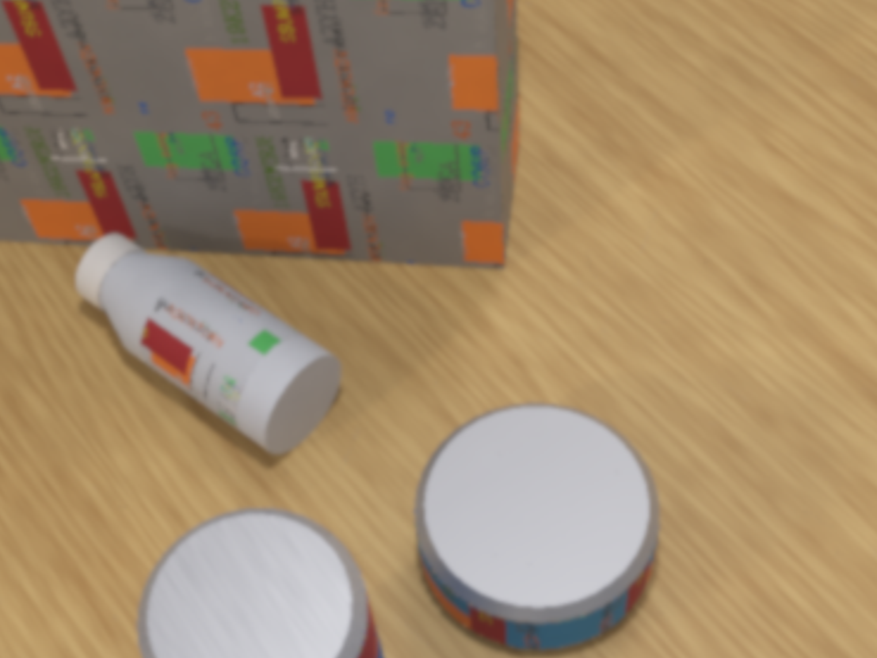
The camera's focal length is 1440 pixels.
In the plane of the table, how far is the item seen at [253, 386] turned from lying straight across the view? approx. 38 deg
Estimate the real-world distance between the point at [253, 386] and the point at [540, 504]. approx. 115 mm
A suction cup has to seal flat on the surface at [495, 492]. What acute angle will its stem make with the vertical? approx. 0 deg
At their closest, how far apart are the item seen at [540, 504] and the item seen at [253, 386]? approx. 55 mm
